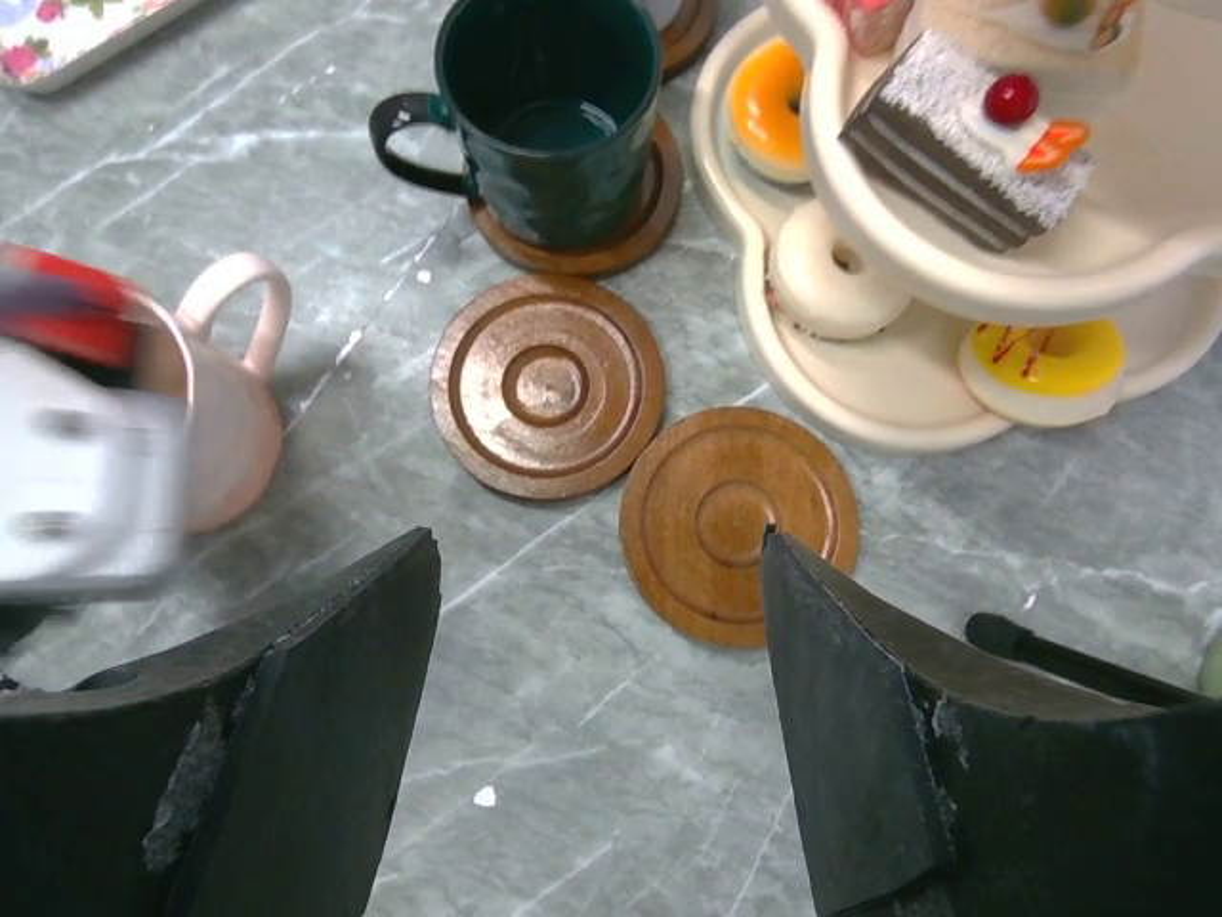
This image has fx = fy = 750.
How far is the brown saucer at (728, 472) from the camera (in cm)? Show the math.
Physical span ~ 10.8 cm
Opposite edges: (644, 597), (823, 445)
Apparent span = sqrt((823 - 644)**2 + (597 - 445)**2) = 235 px
Distance from the camera = focal length * physical span / apparent span = 750 * 10.8 / 235 = 34.5 cm
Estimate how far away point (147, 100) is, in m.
0.38
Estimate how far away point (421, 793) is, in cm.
32.5
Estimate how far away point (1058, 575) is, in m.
0.35
